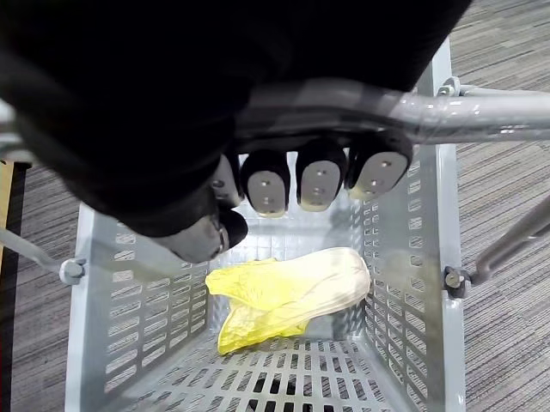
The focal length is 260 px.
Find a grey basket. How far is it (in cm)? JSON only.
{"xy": [387, 354], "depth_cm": 26.4}
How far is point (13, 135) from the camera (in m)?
0.073
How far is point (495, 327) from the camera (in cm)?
57.8
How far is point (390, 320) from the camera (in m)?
0.257
